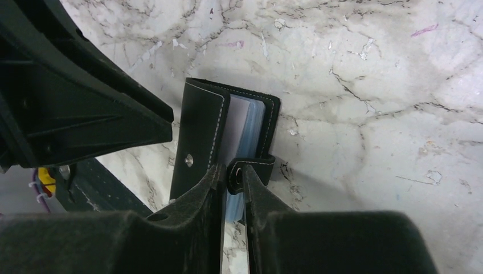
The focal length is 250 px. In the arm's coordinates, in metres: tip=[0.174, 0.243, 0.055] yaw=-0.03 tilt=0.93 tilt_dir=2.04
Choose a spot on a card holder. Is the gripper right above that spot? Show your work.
Card holder: pixel (205, 105)
Spot straight below the gripper: (261, 160)
Gap right in the picture: about -0.024 m
Gap up in the picture: about 0.039 m
Picture right, in the arm's axes = (cos(yaw), sin(yaw)) = (cos(-0.03), sin(-0.03)) = (1.000, -0.030)
Picture up, in the arm's axes = (-sin(yaw), cos(yaw)) = (0.030, 1.000)
Move = gap right * picture right + gap up * picture up = -0.024 * (1.000, -0.030) + 0.039 * (0.030, 1.000) = (-0.023, 0.040) m
Target = tip + move = (0.174, 0.243) + (-0.023, 0.040) = (0.151, 0.283) m
Length of the move = sqrt((-0.023)^2 + 0.040^2) = 0.046 m
Lined up (within 0.02 m)? 0.046 >= 0.02, so no
